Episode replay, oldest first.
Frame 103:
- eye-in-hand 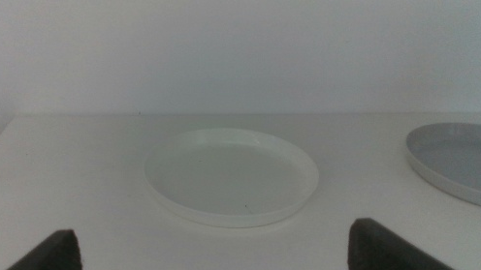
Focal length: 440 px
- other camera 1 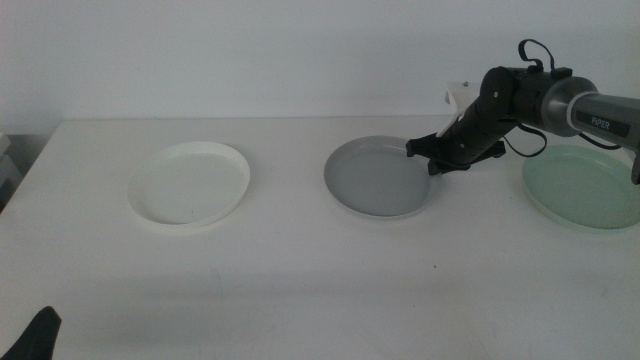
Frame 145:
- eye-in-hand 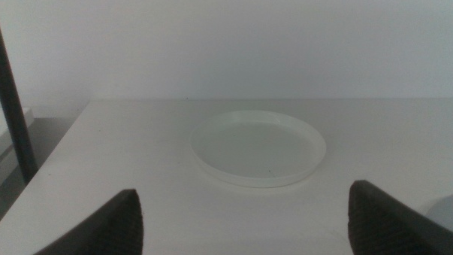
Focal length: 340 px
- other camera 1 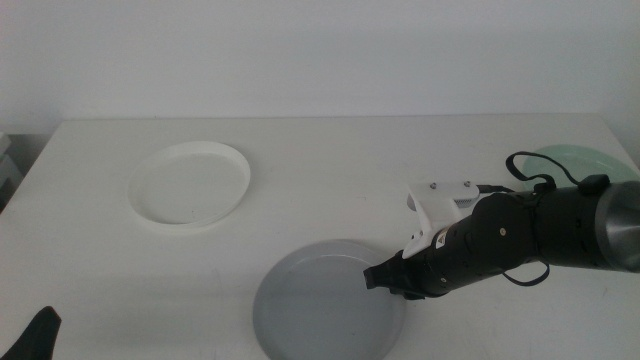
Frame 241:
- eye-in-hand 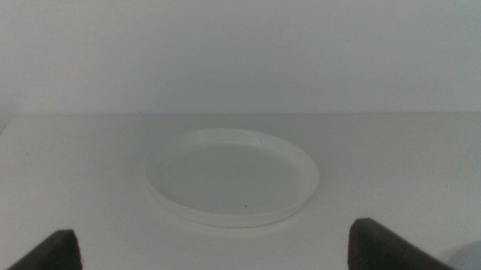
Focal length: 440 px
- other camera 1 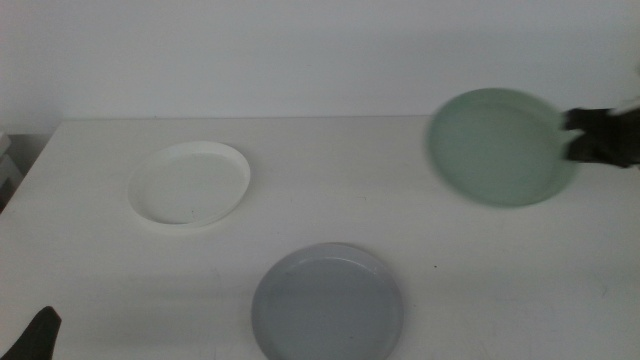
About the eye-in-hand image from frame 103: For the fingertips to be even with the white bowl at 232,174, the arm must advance 339 millimeters.
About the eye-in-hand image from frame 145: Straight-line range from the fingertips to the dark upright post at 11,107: 387 millimeters.
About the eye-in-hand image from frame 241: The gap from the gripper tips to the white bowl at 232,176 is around 366 millimeters.
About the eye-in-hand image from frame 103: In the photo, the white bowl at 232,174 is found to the right of the gripper.
